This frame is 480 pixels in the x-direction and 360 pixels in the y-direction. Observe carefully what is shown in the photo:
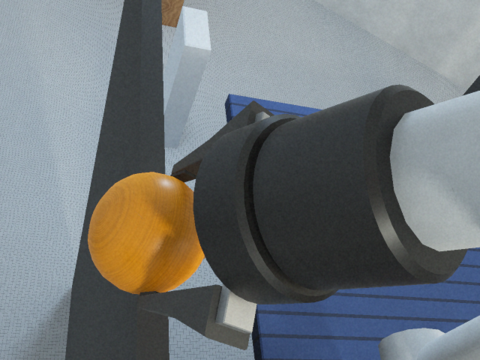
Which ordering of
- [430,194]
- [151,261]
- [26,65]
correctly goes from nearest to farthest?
1. [430,194]
2. [151,261]
3. [26,65]

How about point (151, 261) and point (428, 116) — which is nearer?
point (428, 116)

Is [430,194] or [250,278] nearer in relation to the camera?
[430,194]

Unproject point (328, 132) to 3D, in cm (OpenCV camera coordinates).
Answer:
(3.1, -1.7, 19.7)

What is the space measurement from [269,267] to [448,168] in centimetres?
8.0

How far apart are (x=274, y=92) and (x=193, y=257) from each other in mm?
1953

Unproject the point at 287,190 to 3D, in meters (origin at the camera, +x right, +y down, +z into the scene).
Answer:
(0.017, 0.004, 0.202)

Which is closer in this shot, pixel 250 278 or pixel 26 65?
pixel 250 278

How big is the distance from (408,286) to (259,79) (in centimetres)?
153.5

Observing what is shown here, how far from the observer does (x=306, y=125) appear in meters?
0.21

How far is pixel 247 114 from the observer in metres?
0.28

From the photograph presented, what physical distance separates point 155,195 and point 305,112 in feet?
2.35

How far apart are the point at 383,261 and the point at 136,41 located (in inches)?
16.91

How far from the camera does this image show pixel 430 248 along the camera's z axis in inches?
7.60

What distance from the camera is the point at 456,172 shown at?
169mm

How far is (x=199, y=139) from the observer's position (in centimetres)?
191.9

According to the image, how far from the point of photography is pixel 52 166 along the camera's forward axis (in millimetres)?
1661

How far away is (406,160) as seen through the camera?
0.18 meters

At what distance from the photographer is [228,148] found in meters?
0.23

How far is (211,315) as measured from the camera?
0.791ft

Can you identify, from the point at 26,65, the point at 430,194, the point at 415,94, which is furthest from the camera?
the point at 26,65

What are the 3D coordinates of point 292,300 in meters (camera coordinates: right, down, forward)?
(0.022, 0.050, 0.230)

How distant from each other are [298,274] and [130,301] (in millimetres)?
199
